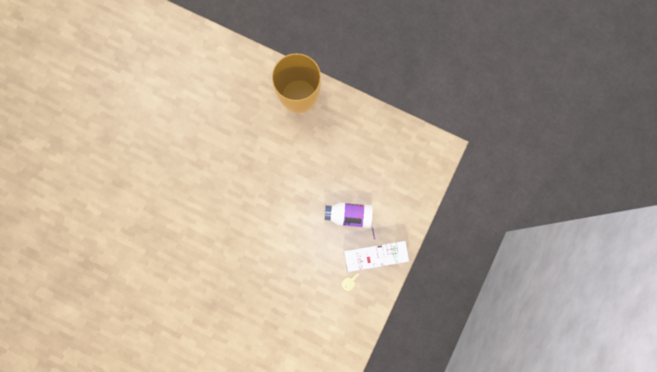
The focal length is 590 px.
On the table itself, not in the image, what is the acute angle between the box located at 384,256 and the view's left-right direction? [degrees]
10 degrees
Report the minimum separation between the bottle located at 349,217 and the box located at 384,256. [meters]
0.04 metres
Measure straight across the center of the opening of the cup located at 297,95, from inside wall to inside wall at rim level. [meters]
0.09 metres
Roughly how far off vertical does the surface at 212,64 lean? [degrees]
90 degrees
